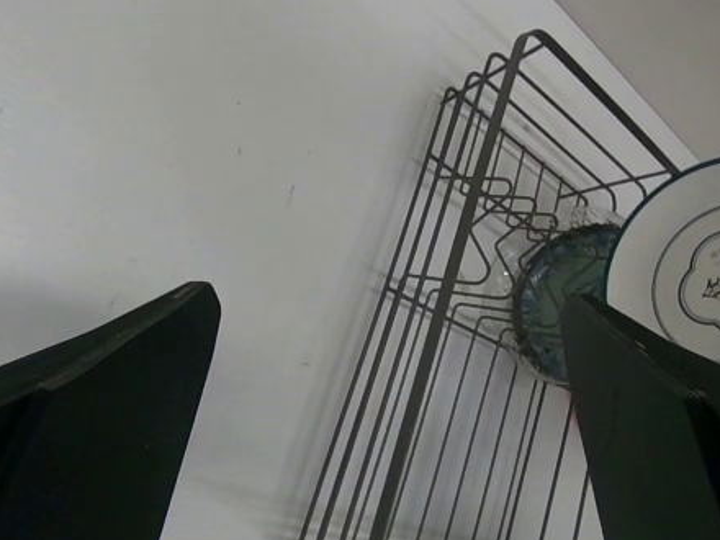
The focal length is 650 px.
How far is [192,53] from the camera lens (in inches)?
15.51

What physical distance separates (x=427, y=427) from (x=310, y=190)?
21.0 cm

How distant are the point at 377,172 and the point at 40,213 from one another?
0.751 ft

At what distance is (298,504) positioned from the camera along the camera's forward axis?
1.460ft

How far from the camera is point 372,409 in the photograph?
18.87 inches

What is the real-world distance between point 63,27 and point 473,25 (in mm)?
333

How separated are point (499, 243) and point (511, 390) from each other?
131 millimetres

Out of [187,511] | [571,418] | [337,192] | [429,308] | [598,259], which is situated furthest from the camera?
[571,418]

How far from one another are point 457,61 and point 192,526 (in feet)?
1.31

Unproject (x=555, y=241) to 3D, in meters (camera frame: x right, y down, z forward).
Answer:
(0.177, -0.026, 0.568)

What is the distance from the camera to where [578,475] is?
63.7 cm

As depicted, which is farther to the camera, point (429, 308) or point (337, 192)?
point (429, 308)

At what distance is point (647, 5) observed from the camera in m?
0.57

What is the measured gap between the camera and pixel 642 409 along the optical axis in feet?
0.32

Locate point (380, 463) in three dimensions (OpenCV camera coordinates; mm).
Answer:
(16, 142, 482)

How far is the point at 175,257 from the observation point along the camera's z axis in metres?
0.39

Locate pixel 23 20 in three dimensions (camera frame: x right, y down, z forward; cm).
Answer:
(-17.5, -13.0, 34.0)

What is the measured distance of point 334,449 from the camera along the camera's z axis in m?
0.46

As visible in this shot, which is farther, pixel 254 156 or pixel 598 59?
pixel 598 59

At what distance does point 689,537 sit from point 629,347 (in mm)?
31

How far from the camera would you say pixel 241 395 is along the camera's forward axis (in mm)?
419

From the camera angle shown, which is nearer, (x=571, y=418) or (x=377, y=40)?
(x=377, y=40)

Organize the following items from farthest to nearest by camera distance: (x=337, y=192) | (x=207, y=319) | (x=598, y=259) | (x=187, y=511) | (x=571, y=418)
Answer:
1. (x=571, y=418)
2. (x=598, y=259)
3. (x=337, y=192)
4. (x=187, y=511)
5. (x=207, y=319)
